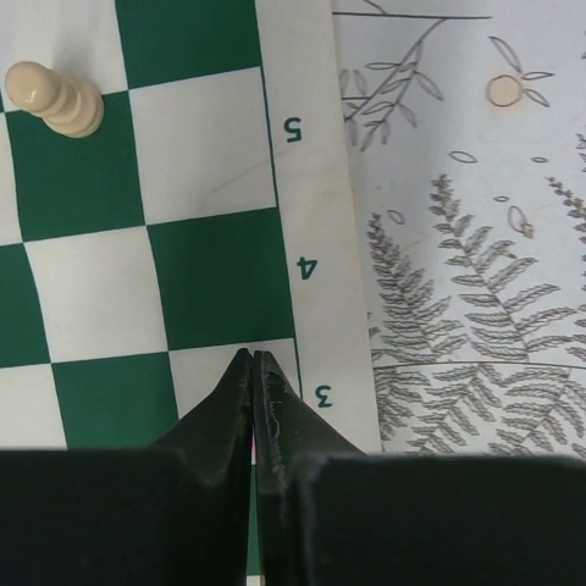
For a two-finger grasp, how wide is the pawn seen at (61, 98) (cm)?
approximately 1.3 centimetres
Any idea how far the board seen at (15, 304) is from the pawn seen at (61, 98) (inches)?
approximately 2.4 inches
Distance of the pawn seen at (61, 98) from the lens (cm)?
approximately 13.3 centimetres
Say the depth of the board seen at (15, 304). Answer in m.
approximately 0.156 metres
